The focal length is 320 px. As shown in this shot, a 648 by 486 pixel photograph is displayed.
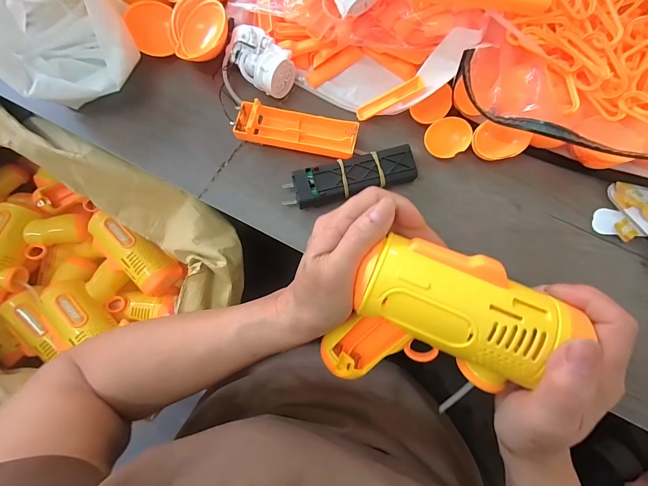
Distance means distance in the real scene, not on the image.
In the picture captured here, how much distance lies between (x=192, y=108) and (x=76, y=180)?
0.167m

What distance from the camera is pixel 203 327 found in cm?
23.6

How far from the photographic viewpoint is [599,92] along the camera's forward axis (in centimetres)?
26.6

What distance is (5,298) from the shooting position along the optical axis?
1.422 ft

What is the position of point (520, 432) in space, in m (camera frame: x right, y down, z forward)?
(0.116, 0.112, 0.192)

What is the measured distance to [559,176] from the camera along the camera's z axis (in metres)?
0.293

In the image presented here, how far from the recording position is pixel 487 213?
296 mm

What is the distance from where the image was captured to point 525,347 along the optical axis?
0.597 ft

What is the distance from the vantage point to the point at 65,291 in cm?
42.0

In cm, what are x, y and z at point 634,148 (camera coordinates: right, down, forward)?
(24.4, -7.5, 25.5)

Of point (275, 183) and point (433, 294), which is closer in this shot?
point (433, 294)

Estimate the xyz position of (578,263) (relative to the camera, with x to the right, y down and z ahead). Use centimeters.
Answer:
(22.3, 1.8, 28.4)

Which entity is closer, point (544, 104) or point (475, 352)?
point (475, 352)

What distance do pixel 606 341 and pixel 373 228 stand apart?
0.144 meters

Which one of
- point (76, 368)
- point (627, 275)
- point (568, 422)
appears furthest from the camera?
point (627, 275)

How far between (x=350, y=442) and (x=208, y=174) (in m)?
0.261

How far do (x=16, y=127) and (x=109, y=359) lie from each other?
0.291 metres

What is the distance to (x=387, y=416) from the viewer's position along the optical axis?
0.289 m

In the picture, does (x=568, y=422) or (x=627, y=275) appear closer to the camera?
(x=568, y=422)

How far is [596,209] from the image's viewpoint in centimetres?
29.0

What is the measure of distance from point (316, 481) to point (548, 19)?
1.237 ft

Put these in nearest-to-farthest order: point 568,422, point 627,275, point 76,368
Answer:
point 568,422, point 76,368, point 627,275

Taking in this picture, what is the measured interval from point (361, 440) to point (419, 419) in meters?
0.076
